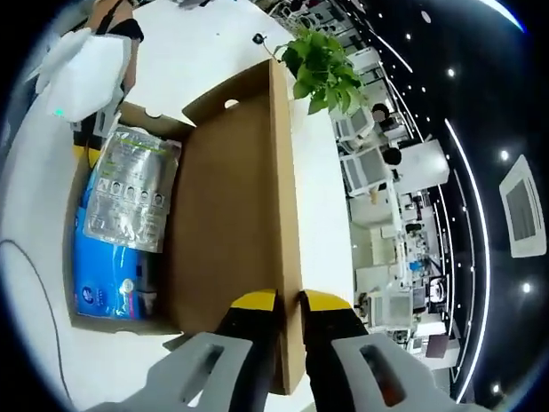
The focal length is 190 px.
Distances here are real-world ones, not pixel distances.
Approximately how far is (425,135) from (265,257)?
20.277ft

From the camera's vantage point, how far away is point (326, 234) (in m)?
0.660

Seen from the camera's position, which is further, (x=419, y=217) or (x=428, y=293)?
(x=419, y=217)

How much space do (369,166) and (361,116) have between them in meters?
0.857

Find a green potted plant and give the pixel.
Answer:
[324,70]

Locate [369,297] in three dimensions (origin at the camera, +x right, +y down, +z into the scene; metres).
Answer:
(1.064, 1.032, 1.736)

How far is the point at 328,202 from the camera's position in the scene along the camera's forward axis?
28.82 inches

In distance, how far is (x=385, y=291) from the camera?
1634 millimetres

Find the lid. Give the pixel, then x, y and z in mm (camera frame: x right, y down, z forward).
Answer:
[235, 221], at (-34, 13, 160)

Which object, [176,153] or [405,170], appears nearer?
[176,153]

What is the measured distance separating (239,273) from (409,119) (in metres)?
6.334

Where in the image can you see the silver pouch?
[124, 190]

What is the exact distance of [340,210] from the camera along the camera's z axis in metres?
0.810

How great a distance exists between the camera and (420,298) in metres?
1.974

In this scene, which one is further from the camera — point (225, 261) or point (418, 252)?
point (418, 252)

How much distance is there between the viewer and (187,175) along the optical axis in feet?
0.729

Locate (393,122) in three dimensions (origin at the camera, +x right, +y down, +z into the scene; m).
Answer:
(3.601, -2.574, 4.442)

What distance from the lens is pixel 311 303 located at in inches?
3.40

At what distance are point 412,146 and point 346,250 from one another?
5416 millimetres

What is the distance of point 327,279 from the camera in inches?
23.68
